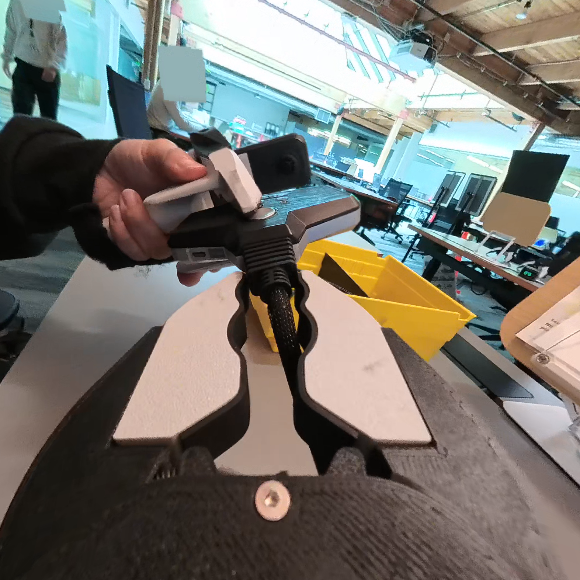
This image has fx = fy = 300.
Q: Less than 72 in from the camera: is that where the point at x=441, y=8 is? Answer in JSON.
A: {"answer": false}
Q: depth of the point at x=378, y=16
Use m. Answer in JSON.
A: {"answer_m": 4.60}
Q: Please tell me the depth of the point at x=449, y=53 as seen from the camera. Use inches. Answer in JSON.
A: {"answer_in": 203}
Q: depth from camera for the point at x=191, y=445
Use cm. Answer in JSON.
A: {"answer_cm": 6}
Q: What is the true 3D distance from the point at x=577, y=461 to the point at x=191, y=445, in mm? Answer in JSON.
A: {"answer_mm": 526}
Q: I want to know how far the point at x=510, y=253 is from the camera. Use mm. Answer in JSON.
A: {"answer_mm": 2059}
